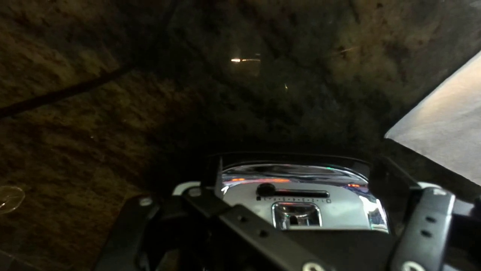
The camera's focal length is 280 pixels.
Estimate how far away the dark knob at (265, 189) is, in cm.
19.6
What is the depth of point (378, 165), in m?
0.150
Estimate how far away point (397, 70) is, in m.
0.198
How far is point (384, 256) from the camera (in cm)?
8.3
